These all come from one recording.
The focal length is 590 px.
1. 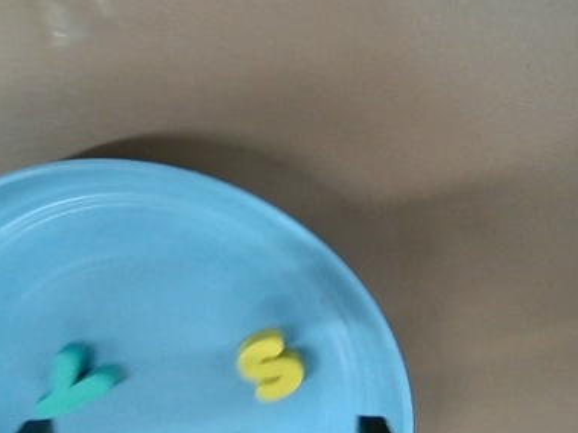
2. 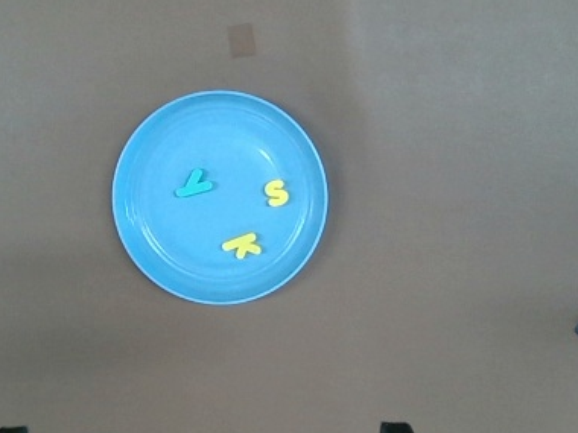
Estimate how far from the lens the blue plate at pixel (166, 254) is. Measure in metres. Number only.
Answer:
0.558
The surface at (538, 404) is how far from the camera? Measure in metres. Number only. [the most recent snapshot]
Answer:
0.605
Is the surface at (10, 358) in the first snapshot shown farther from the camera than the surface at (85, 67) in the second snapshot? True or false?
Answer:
false
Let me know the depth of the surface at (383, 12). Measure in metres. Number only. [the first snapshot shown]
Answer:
0.180
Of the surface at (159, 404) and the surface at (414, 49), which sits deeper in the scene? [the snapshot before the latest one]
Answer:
surface at (159, 404)
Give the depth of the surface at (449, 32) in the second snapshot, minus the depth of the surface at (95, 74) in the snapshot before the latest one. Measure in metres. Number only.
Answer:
0.366
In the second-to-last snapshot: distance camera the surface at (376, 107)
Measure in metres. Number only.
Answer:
0.189
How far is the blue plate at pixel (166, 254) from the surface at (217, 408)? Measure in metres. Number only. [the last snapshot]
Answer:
0.165
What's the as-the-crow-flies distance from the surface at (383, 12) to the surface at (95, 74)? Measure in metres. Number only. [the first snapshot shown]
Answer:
0.093
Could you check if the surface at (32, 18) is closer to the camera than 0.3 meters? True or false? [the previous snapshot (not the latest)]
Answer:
true
